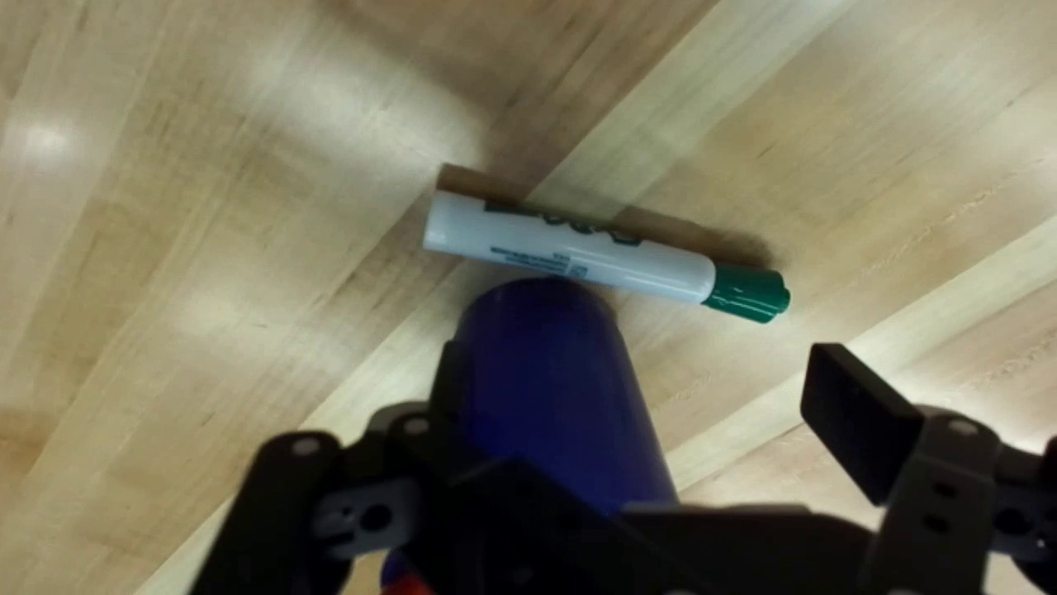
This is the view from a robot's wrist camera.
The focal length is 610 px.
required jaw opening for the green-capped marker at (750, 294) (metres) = 0.017
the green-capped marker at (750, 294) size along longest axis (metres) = 0.026
